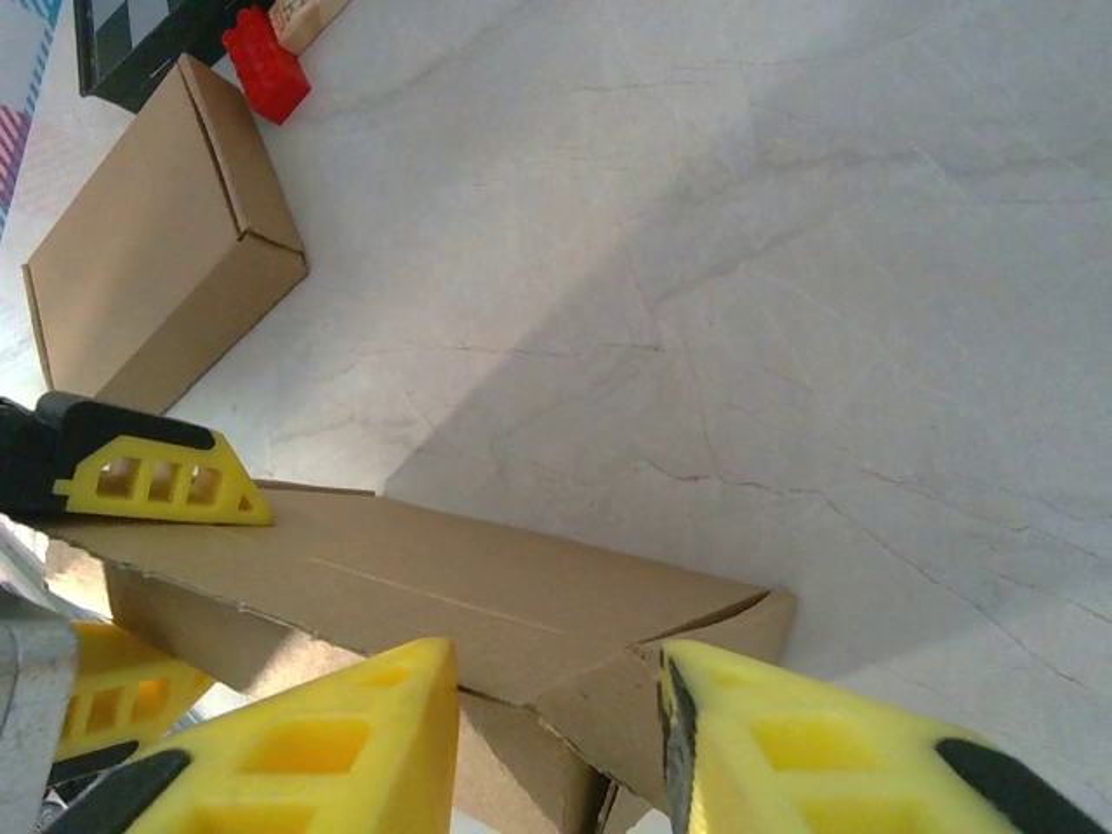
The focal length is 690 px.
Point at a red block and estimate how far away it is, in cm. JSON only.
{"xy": [271, 77], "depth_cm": 39.2}
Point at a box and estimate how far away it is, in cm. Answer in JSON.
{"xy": [176, 247], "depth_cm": 38.1}
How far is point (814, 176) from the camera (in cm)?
25.1
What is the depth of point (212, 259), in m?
0.362
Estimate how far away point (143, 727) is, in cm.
17.7
